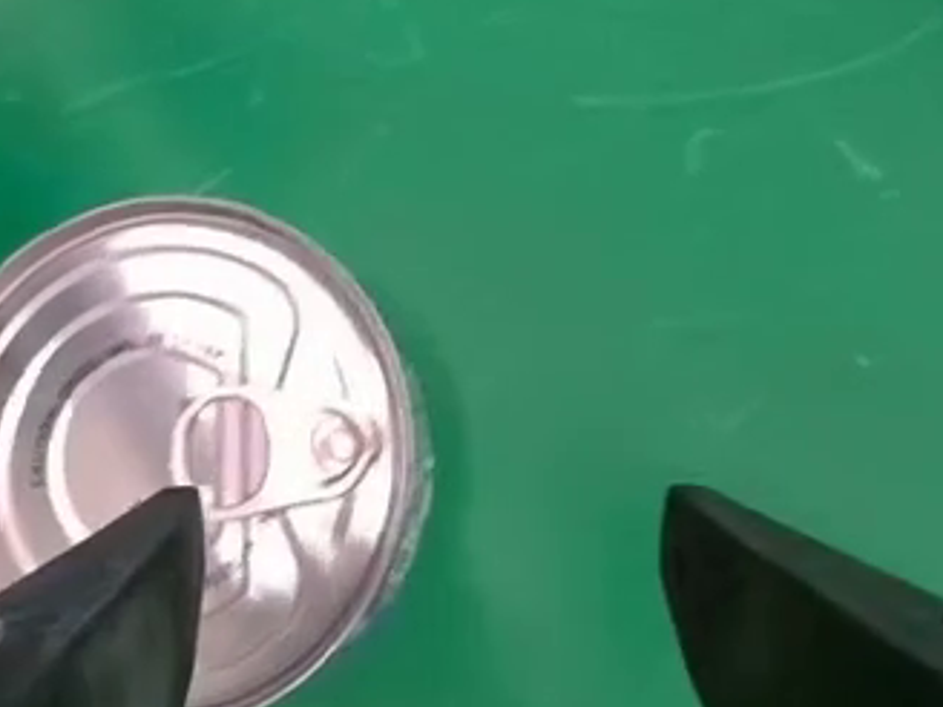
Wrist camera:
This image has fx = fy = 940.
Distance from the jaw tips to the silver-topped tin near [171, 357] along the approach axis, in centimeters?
4.9 cm
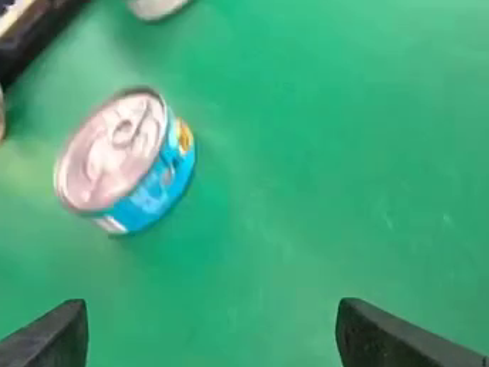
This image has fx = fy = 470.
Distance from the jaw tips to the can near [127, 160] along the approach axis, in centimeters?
15.7 cm
